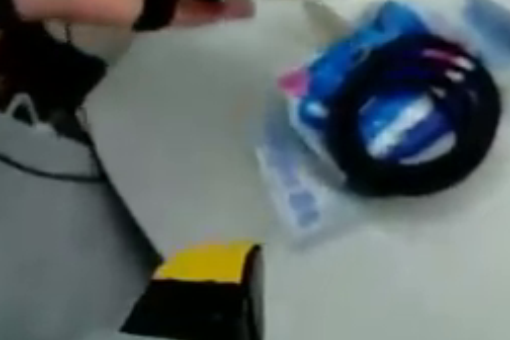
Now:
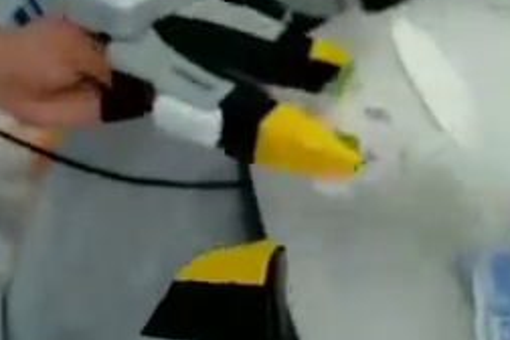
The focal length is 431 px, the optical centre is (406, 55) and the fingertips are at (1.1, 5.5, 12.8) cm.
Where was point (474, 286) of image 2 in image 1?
[254, 149]
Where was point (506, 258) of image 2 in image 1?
[273, 125]
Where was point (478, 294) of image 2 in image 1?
[257, 153]
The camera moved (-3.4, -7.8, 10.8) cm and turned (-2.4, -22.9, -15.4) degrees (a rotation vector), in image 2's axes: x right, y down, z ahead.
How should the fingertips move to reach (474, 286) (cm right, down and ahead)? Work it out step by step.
Same point in image 1: (254, 149)
Lens distortion: too large to triangulate
Estimated depth: about 19.7 cm
Right of the camera: about 3.5 cm
Down from the camera: about 11.9 cm
From the fingertips = (right, down, depth) - fingertips = (3.5, 11.9, 19.7) - (1.1, 5.5, 12.8) = (2.4, 6.4, 6.9) cm
Would closing now pinch that exact spot? no
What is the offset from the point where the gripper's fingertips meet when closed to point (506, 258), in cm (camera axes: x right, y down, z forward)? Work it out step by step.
Same point in image 1: (273, 125)
Lens distortion: too large to triangulate
Estimated depth: about 21.1 cm
Right of the camera: about 5.4 cm
Down from the camera: about 11.0 cm
From the fingertips = (right, down, depth) - fingertips = (5.4, 11.0, 21.1) - (1.1, 5.5, 12.8) = (4.3, 5.5, 8.3) cm
Would closing now pinch that exact spot? no
